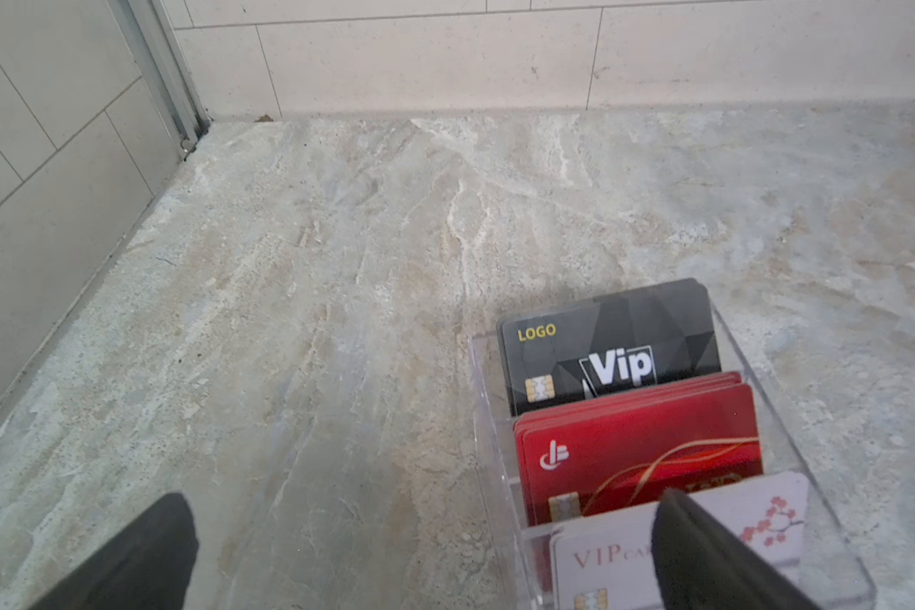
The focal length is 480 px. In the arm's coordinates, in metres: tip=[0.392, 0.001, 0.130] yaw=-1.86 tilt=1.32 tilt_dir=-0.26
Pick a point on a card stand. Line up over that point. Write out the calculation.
Card stand: at (832, 579)
Going straight down, the gripper lands: below the image
Gap right in the image ≈ 0.151 m
Gap up in the image ≈ 0.020 m
Image right, in the arm's axes = (cos(yaw), sin(yaw)) = (cos(-1.86), sin(-1.86)) = (-0.285, -0.958)
Image up, in the arm's axes = (-sin(yaw), cos(yaw)) = (0.958, -0.285)
Move = gap right × image right + gap up × image up = 0.151 × (-0.285, -0.958) + 0.020 × (0.958, -0.285) = (-0.024, -0.150) m
Target = tip + move = (0.392, 0.001) + (-0.024, -0.150) = (0.368, -0.149) m
Distance to move = √((-0.024)² + (-0.150)²) = 0.152 m
Lined up to begin with (within 0.02 m)? 0.152 ≥ 0.02, so no
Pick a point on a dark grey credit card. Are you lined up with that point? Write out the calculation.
Dark grey credit card: at (632, 338)
Going straight down, the gripper lands: below the image
Gap right in the image ≈ 0.082 m
Gap up in the image ≈ 0.082 m
Image right, in the arm's axes = (cos(yaw), sin(yaw)) = (cos(-1.86), sin(-1.86)) = (-0.285, -0.958)
Image up, in the arm's axes = (-sin(yaw), cos(yaw)) = (0.958, -0.285)
Move = gap right × image right + gap up × image up = 0.082 × (-0.285, -0.958) + 0.082 × (0.958, -0.285) = (0.055, -0.102) m
Target = tip + move = (0.392, 0.001) + (0.055, -0.102) = (0.447, -0.101) m
Distance to move = √(0.055² + (-0.102)²) = 0.116 m
Lined up (within 0.02 m)? 0.116 ≥ 0.02, so no
